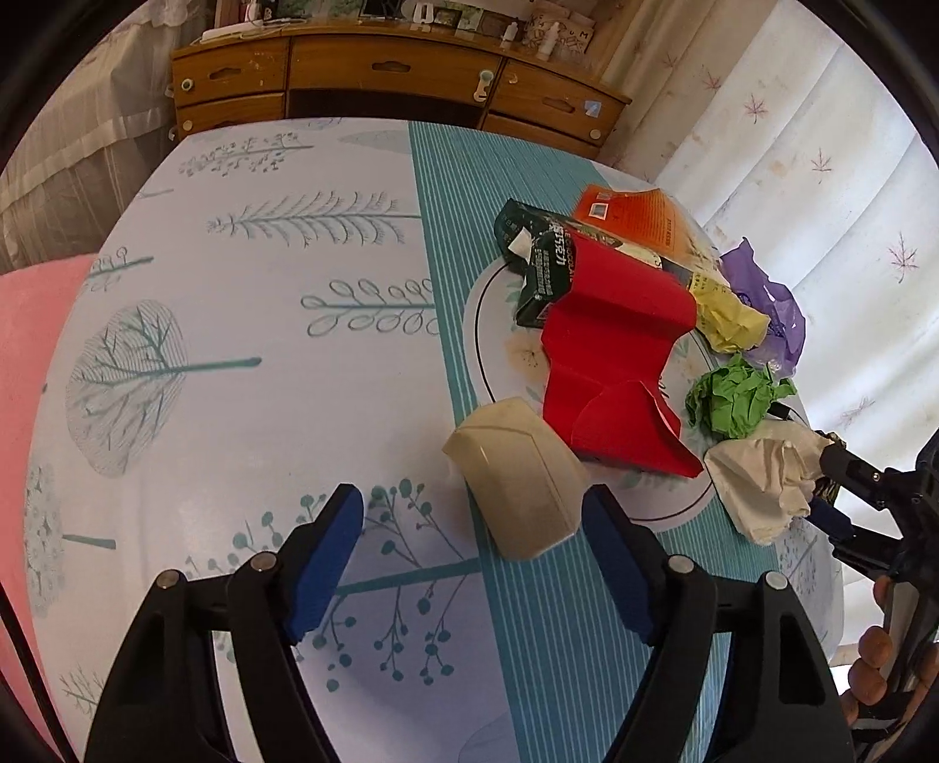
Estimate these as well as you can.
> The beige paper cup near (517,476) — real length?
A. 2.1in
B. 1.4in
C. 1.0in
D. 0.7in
A.
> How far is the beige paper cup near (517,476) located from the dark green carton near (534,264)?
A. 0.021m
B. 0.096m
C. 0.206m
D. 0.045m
B.
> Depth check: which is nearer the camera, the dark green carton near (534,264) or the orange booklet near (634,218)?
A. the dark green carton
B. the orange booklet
A.
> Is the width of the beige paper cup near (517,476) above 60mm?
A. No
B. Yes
A.
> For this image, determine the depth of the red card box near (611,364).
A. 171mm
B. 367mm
A.
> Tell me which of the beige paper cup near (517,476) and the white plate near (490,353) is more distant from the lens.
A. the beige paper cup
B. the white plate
B.
